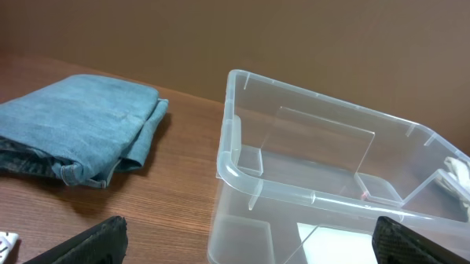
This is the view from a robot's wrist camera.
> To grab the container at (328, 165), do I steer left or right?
right
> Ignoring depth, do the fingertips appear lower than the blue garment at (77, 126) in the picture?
yes
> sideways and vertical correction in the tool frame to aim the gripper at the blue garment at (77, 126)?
left: 21.3 centimeters; down: 5.0 centimeters
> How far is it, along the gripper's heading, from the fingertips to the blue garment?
approx. 21.1 centimeters
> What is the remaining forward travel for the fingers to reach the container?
approx. 35.4 centimeters
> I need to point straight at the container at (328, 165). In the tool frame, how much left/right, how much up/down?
right: 14.9 centimeters; down: 19.4 centimeters
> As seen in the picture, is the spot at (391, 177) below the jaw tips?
no
